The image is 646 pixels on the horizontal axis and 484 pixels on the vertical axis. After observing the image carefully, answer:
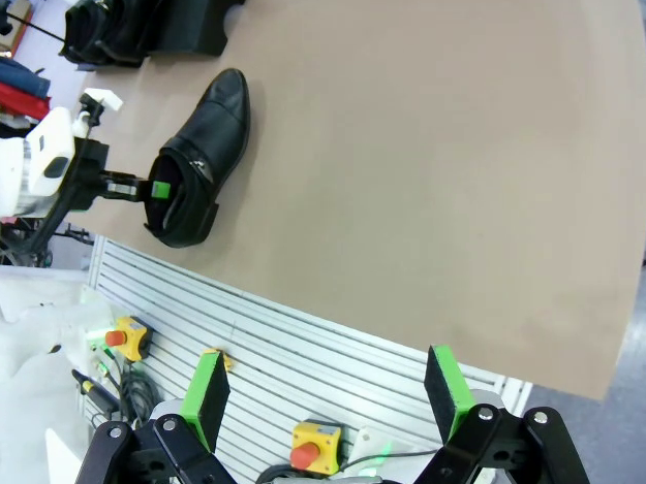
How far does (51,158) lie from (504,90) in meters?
0.525

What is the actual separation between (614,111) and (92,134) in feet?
3.245

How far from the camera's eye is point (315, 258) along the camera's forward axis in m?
0.494

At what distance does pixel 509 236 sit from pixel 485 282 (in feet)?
0.198

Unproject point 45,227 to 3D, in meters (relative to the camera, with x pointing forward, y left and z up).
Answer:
(0.333, 0.303, 0.017)

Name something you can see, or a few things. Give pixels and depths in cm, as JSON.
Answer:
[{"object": "black stand", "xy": [196, 25], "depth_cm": 53.7}]

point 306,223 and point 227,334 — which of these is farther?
point 227,334

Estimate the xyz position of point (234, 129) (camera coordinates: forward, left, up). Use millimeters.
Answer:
(511, 126, 161)

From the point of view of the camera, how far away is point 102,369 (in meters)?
0.759

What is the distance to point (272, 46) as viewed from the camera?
557 millimetres

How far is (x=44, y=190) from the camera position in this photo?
1.015 feet

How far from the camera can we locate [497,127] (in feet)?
1.364

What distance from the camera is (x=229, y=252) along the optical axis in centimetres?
54.9

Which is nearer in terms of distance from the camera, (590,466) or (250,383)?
(250,383)

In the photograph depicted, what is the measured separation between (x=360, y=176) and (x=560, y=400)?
1.159 metres

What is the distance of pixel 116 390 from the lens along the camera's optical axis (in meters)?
0.795

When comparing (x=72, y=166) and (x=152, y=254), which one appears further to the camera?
(x=152, y=254)

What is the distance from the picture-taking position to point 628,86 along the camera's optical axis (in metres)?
0.344
